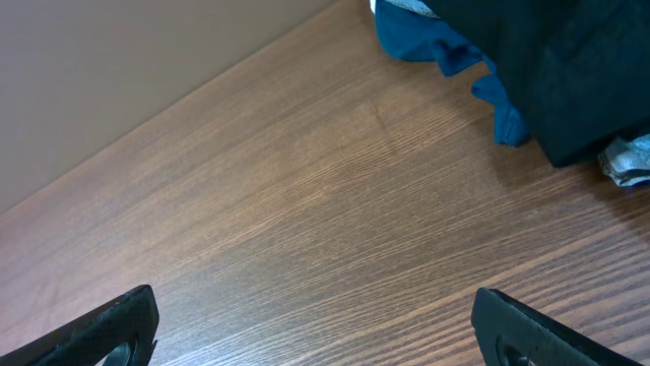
Which direction, left or right, aligns the end effector with the fabric seen at column 418, row 39? Tell me briefly.

Right, that's it.

distance camera the black garment seen at column 567, row 46
Tell me briefly.

Around 0.190 m.

need to line up on the black garment seen at column 567, row 46, how much each way
Tell me briefly.

About 0.142 m right and 0.064 m up.

Question for the scene: gripper goes 0.1 m ahead in its facing direction — is the fabric seen at column 418, row 39 still beyond it? Yes or no?

Yes

